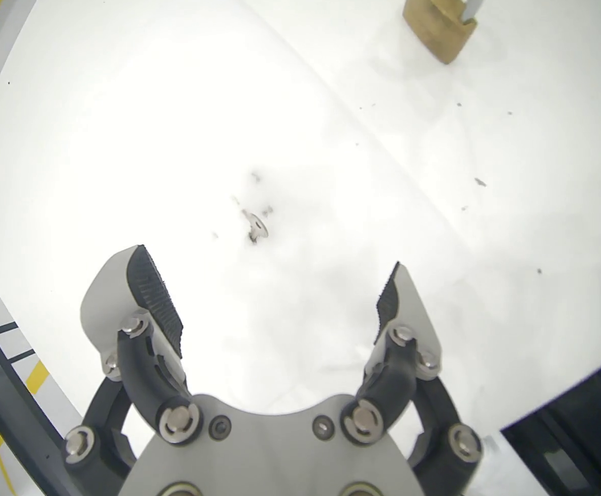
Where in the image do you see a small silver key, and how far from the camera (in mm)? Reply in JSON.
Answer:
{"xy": [254, 223], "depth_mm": 185}

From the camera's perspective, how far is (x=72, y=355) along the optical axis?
9.42 inches

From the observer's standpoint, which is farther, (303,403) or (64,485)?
(64,485)

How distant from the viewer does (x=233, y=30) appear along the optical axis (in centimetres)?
17.3

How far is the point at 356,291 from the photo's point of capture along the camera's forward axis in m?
0.18

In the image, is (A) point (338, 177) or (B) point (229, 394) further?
(B) point (229, 394)

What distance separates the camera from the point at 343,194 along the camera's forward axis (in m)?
0.17

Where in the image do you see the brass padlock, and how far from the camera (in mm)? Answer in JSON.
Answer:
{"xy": [440, 28], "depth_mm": 135}

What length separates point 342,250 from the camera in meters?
0.18

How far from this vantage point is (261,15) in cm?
16.9

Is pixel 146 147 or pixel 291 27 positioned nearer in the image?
pixel 291 27

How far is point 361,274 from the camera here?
0.582ft

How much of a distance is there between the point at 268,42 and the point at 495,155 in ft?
0.56

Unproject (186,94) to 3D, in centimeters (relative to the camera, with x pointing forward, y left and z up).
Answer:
(18.5, 9.0, 12.2)

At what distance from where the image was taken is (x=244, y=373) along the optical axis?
0.20 metres

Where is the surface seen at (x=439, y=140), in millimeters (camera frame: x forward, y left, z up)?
(161, -89, 69)

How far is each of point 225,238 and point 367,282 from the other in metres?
0.11

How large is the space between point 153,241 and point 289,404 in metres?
0.18

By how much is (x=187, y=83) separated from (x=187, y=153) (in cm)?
5.4
